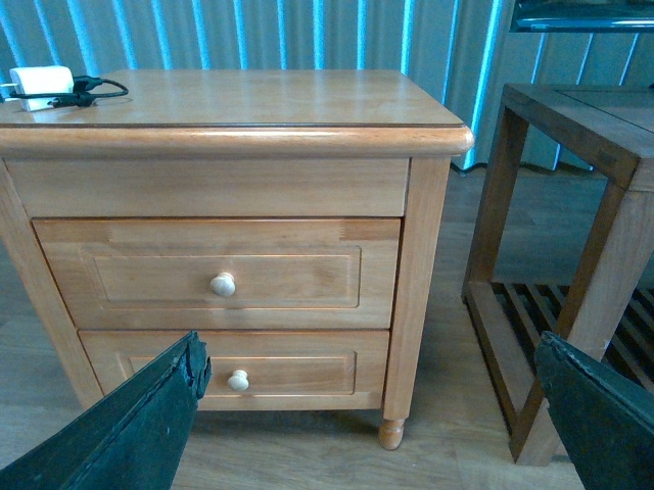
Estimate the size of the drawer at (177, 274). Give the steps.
Real span ≈ 36.2 cm
Edges: (54, 275), (395, 274)
Span in the image = √((395 − 54)² + (275 − 274)²) = 341 px
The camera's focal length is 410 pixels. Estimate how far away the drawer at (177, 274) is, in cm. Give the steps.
Depth = focal length × real span ÷ span in the image = 410 × 36.2 ÷ 341 = 43.5 cm
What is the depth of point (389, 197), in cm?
39.5
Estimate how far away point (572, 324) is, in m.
0.468
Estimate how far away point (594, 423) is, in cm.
7.8
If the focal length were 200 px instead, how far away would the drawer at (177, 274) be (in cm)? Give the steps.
Depth = focal length × real span ÷ span in the image = 200 × 36.2 ÷ 341 = 21.2 cm
